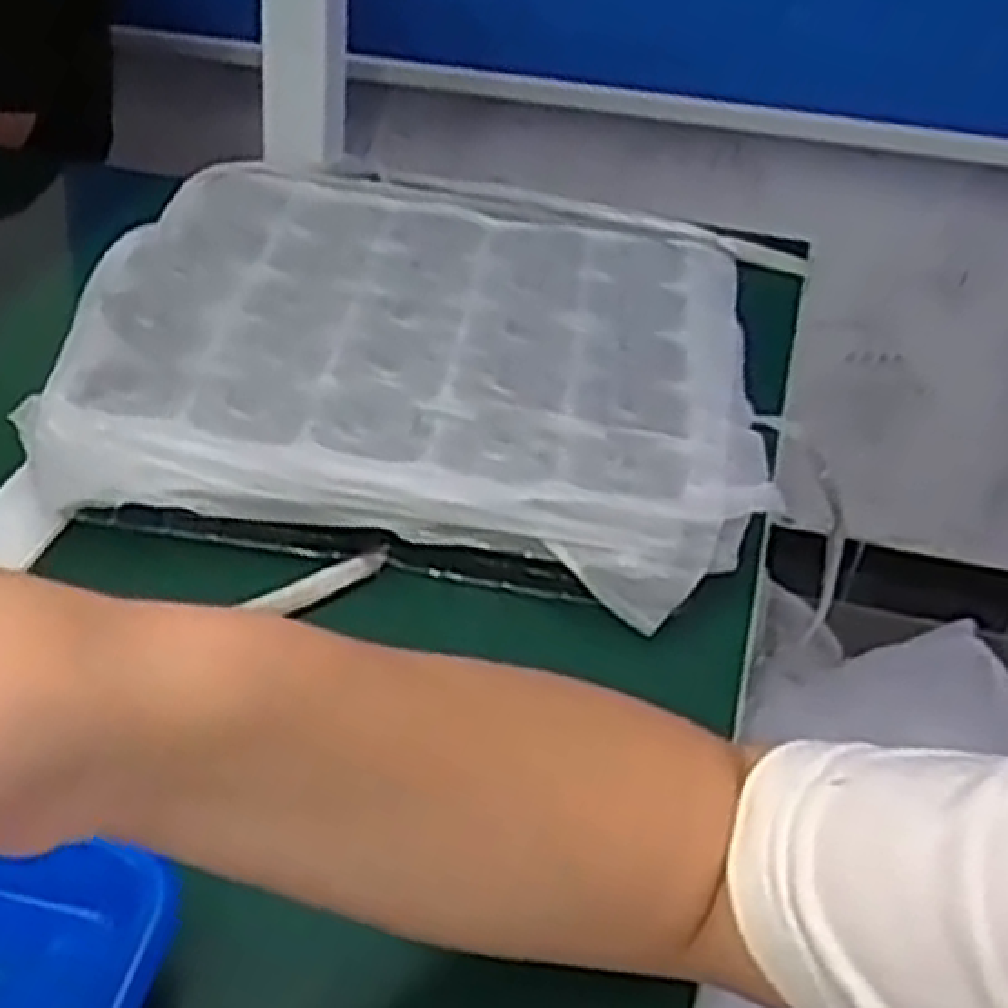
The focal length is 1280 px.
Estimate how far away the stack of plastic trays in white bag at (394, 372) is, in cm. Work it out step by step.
Opposite edges: (60, 347), (780, 499)
Real size ≈ 33.8 cm
Size in pixels = √((780 − 60)² + (499 − 347)²) = 736 px
Depth = focal length × real size / size in pixels = 1280 × 33.8 / 736 = 58.8 cm
